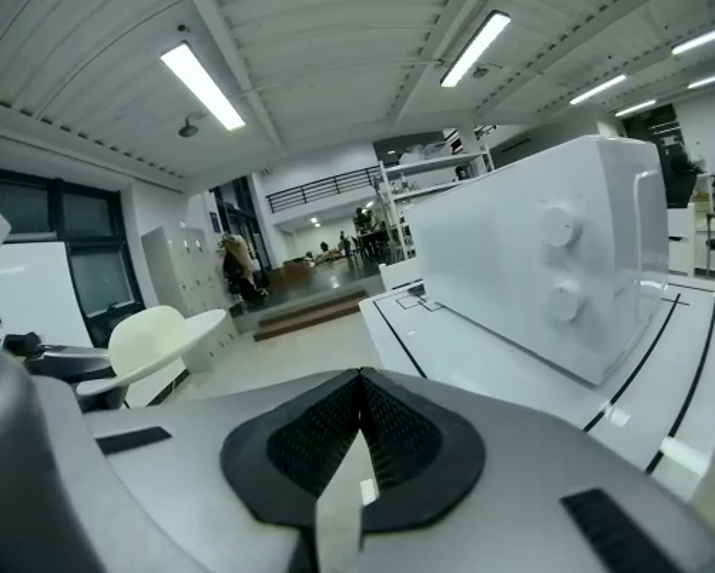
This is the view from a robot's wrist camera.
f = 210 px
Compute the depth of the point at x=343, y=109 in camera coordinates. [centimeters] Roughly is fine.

253

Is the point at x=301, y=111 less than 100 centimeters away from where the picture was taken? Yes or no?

no

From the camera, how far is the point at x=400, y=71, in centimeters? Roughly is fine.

191

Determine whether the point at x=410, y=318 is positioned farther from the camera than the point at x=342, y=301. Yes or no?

no

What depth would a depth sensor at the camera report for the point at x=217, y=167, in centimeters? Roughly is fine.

295

